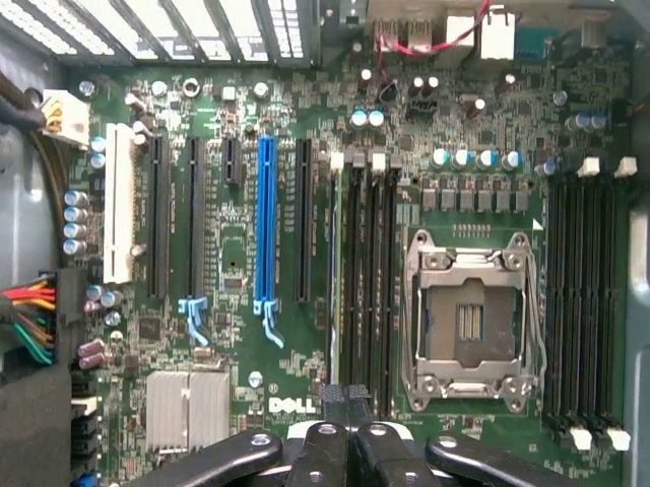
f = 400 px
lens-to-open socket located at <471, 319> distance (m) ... 0.227
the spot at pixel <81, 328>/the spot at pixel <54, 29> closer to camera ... spot at pixel <54, 29>
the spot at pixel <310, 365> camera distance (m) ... 0.229
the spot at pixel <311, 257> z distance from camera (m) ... 0.229
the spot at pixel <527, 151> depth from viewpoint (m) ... 0.229
